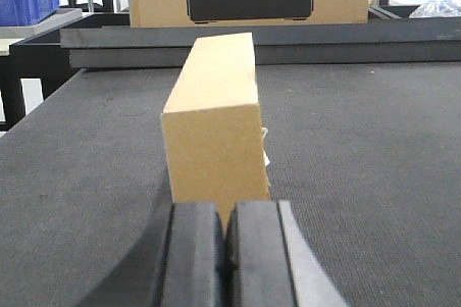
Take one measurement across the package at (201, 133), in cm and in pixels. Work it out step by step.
True size ~ 5.3 cm
Endpoints: (163, 138), (262, 126)
Size in pixels = sqrt((262 - 163)**2 + (138 - 126)**2) = 100 px
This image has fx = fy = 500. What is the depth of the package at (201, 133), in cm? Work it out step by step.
Depth = focal length * true size / size in pixels = 500 * 5.3 / 100 = 26.5 cm
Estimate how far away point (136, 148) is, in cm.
59.8
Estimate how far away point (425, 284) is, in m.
0.352
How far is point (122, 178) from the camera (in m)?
0.519
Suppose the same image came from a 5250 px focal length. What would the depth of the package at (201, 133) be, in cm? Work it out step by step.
Depth = focal length * true size / size in pixels = 5250 * 5.3 / 100 = 278.2 cm
